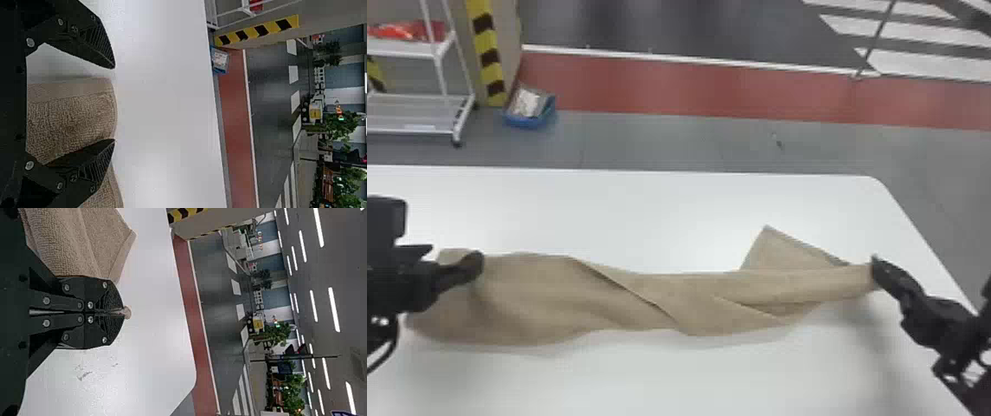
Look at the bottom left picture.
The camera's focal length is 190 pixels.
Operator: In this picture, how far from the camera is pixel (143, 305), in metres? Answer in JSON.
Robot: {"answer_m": 0.370}
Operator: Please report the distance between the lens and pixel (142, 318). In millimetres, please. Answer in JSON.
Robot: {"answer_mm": 360}
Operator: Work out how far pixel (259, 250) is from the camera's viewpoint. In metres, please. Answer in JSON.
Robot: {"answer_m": 13.652}
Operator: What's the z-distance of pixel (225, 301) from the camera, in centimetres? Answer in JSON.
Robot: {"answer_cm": 518.5}
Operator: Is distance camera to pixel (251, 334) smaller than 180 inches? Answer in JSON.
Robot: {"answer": false}
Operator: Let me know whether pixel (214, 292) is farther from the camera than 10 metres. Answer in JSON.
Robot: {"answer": false}
